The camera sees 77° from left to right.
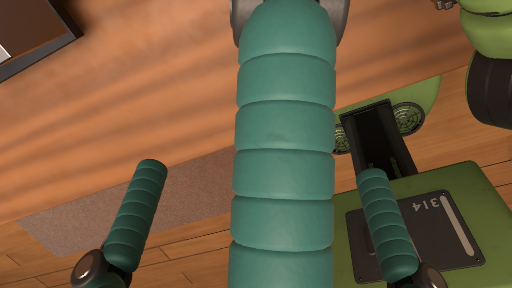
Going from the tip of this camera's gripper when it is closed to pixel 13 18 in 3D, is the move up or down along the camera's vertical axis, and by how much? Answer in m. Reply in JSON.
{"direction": "up", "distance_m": 0.114}

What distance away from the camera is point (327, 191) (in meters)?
0.04

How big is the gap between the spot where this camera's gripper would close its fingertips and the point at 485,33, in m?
0.18

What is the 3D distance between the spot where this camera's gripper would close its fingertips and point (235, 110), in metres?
0.36

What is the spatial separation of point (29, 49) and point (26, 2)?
55 mm

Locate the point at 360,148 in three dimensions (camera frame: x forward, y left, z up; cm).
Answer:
(95.6, -30.8, -1.3)

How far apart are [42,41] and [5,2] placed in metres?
0.04

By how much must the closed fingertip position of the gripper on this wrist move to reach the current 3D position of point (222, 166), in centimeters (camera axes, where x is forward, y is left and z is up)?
(151.1, 17.3, -12.2)

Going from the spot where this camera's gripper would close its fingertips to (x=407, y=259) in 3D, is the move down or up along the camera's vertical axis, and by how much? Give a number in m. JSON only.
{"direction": "down", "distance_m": 0.049}

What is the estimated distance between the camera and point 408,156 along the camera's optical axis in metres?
0.87

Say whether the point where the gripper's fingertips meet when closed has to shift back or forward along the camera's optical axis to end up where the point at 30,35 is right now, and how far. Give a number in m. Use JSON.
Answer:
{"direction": "forward", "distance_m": 0.197}

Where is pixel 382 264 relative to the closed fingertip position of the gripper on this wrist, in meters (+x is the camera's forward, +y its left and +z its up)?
(-0.013, -0.042, -0.053)

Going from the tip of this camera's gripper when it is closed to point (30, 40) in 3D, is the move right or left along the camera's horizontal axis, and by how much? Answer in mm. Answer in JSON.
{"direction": "left", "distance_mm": 230}

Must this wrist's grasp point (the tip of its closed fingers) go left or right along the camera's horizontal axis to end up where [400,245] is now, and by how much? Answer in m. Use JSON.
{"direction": "right", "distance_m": 0.049}

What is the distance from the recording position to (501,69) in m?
0.24

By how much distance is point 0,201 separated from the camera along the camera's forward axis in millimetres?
670

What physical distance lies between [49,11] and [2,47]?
0.276 ft

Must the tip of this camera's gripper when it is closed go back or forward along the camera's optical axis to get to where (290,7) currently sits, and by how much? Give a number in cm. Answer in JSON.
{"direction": "back", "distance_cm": 9.0}

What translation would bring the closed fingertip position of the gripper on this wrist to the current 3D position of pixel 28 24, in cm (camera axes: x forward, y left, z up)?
(19.9, 23.5, 11.3)

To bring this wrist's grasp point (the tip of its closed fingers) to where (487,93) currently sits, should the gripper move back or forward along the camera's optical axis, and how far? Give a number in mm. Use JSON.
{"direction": "forward", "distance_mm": 118}
